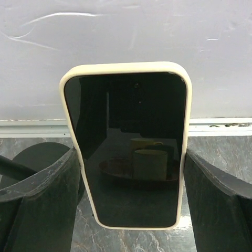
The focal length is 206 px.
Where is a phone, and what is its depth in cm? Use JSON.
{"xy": [127, 152], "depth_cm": 14.2}
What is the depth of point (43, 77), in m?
0.268
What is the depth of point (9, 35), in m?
0.209
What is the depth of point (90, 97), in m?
0.121
